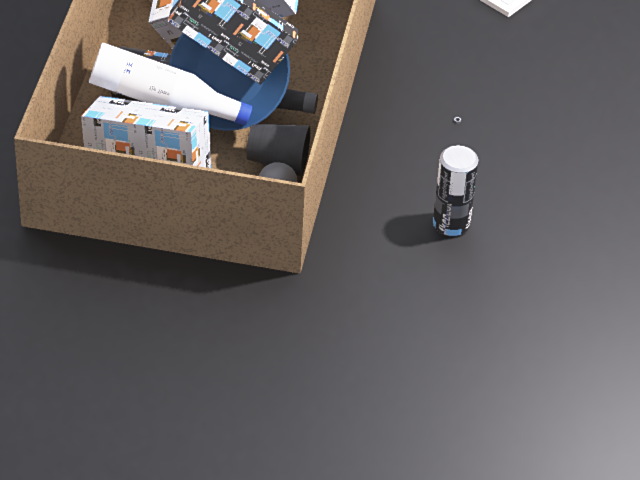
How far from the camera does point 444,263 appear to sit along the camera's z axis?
305.6 centimetres

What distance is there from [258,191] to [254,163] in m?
0.247

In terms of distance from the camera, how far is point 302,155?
3.177 m

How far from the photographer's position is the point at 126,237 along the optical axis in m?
3.048

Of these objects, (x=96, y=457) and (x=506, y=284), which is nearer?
(x=96, y=457)

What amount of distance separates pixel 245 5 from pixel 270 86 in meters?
0.142

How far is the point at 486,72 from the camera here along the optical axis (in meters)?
3.337

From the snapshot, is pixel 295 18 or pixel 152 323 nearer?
pixel 152 323

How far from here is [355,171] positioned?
3.176m

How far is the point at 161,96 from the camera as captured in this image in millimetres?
3094

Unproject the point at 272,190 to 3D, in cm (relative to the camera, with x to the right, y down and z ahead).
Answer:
(-6.4, -6.6, 292.6)

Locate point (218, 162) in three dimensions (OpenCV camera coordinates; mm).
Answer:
(-147, -112, 3173)

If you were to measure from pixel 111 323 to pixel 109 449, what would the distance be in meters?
0.216

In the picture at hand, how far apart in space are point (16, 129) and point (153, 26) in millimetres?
263

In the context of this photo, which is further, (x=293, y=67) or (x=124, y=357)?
(x=293, y=67)

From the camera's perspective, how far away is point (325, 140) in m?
3.065

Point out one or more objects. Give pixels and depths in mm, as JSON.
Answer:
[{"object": "cup", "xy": [279, 145], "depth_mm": 3115}, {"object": "can", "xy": [455, 190], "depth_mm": 3023}]

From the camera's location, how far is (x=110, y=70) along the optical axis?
307.8 cm
